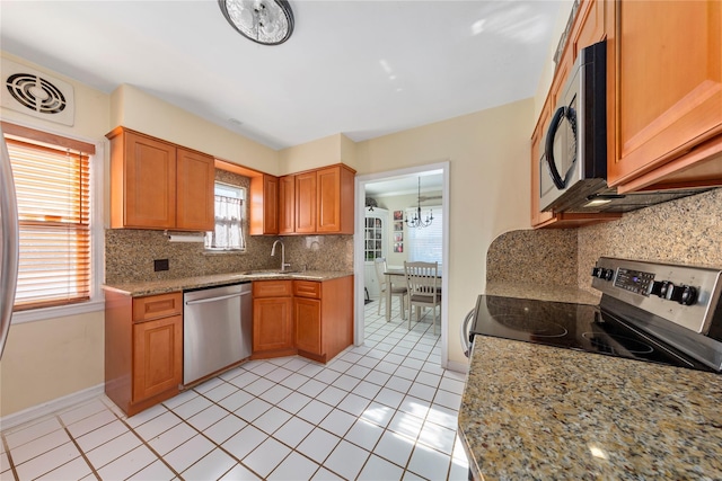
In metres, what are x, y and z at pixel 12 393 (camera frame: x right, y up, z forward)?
(-2.34, -1.03, 1.68)

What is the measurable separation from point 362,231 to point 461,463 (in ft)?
7.24

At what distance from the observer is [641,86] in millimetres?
551

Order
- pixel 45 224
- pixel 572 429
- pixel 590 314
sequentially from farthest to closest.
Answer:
1. pixel 45 224
2. pixel 590 314
3. pixel 572 429

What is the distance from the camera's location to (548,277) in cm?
196

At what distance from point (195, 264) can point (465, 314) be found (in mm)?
2830

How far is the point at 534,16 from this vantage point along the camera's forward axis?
1.40 meters

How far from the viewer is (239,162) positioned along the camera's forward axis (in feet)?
9.43

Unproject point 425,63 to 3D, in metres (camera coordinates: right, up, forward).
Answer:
(0.46, 1.26, 1.78)

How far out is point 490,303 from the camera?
1.41 m

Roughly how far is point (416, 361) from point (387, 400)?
75 cm

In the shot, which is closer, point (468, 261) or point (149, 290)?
point (149, 290)

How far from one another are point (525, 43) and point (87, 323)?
380 cm

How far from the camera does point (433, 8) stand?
136cm

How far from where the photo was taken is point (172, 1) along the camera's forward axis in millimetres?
1337

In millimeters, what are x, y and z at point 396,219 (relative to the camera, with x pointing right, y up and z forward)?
(836, 504, 5863)

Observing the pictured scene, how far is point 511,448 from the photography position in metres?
0.38

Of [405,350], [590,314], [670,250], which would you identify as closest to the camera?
[670,250]

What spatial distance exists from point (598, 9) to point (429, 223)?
4732mm

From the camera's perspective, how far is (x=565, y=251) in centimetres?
193

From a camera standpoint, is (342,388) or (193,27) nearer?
(193,27)

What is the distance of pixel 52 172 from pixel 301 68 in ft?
6.64

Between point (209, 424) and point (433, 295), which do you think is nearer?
point (209, 424)
